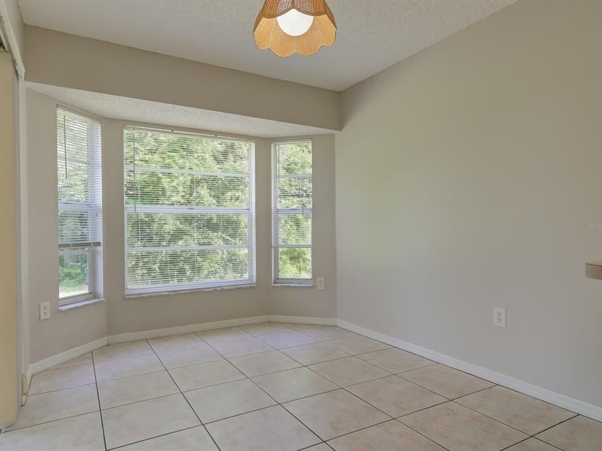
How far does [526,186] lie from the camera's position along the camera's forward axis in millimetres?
2500

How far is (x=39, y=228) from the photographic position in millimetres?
2800

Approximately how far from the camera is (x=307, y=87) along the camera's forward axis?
393cm

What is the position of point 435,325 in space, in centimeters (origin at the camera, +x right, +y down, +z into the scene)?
(106, 80, 310)

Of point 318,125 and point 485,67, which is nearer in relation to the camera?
point 485,67

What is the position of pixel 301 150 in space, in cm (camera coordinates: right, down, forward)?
(0, -84, 431)

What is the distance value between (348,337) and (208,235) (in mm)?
1775

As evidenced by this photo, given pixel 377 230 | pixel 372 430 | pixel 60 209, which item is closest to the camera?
pixel 372 430

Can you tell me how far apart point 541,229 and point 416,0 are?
162cm

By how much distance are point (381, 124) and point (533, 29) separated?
1.39m

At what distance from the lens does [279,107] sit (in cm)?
372

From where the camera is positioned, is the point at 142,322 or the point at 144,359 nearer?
the point at 144,359

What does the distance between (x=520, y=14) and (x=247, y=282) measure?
332 centimetres

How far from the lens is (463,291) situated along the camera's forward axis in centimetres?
287

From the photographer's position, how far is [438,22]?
2.73 m

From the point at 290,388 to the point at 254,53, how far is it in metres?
2.60

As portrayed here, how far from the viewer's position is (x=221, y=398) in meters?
2.39

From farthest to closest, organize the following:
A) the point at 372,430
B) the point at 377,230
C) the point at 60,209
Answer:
1. the point at 377,230
2. the point at 60,209
3. the point at 372,430

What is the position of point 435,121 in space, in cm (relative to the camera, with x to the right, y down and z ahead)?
(106, -82, 308)

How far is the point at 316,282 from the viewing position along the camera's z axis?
423 cm

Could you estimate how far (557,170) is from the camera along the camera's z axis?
92.1 inches

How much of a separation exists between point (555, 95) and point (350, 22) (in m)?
1.38

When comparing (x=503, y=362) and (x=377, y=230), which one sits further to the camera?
(x=377, y=230)
